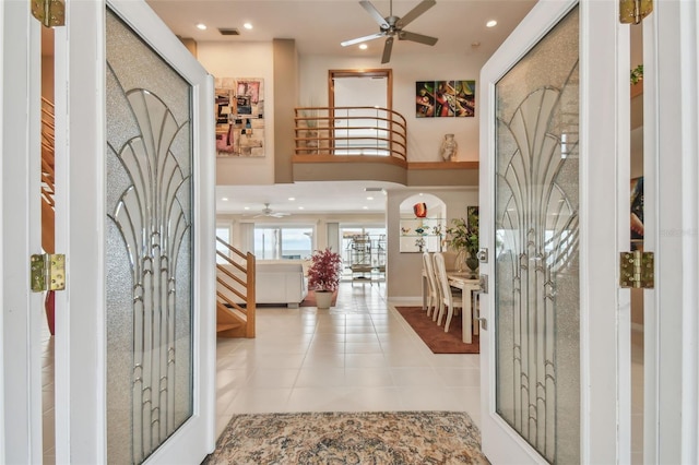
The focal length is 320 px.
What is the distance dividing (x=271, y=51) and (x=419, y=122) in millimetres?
3100

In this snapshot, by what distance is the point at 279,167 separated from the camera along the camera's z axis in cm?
573

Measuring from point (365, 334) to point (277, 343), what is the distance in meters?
1.06

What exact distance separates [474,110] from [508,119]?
5552mm

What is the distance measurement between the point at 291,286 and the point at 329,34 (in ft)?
14.6

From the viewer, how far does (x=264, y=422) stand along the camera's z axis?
1.99 metres

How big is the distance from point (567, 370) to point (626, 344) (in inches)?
11.2

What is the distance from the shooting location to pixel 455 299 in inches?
154

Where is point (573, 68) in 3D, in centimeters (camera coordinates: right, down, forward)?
(80, -59, 115)

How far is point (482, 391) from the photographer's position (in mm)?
1659

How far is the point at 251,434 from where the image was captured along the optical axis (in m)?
1.87

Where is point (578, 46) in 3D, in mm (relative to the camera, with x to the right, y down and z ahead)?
(795, -647, 1122)

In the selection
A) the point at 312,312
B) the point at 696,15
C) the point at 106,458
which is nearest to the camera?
the point at 696,15

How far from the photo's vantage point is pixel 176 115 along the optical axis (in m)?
1.49

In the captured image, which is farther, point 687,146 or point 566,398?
point 566,398

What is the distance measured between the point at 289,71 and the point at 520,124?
208 inches

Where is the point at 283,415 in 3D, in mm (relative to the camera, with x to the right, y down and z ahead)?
(-424, 1173, 2070)

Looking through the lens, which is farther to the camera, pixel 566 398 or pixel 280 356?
pixel 280 356

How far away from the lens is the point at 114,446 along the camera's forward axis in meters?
1.14

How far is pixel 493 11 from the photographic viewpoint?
197 inches

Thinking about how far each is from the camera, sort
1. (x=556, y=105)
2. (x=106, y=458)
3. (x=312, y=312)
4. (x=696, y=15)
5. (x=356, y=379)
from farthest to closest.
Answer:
(x=312, y=312) > (x=356, y=379) > (x=556, y=105) > (x=106, y=458) > (x=696, y=15)

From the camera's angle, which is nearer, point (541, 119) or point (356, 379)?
point (541, 119)

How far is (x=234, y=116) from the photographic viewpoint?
574 cm
